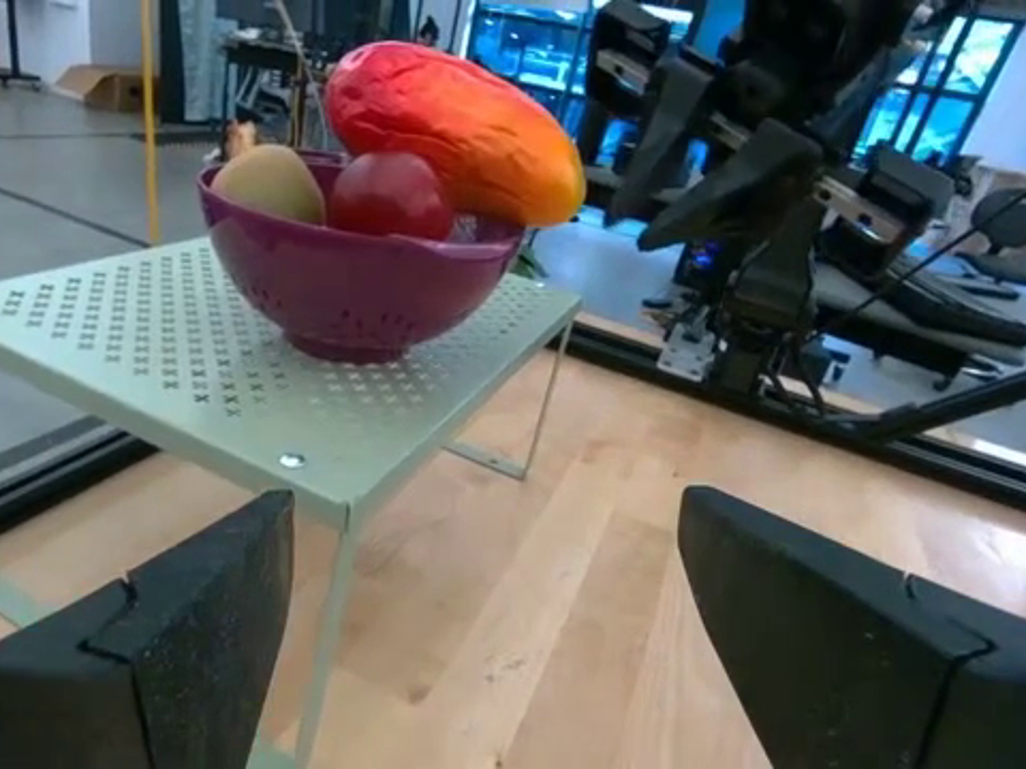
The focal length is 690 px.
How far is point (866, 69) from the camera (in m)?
0.32
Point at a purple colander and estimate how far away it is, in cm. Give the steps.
Pixel: (370, 289)
Endpoints: (216, 253), (481, 303)
Size in pixels = √((481 − 216)² + (303 − 253)²) = 270 px
Physical size ≈ 11.2 cm
Distance = focal length × physical size / size in pixels = 690 × 11.2 / 270 = 28.6 cm
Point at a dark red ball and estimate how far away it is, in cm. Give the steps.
Pixel: (387, 193)
Endpoints: (332, 190), (445, 199)
Size in pixels = √((445 − 332)² + (199 − 190)²) = 113 px
Physical size ≈ 4.4 cm
Distance = focal length × physical size / size in pixels = 690 × 4.4 / 113 = 26.9 cm
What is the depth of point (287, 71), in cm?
446.7
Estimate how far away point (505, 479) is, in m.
0.54
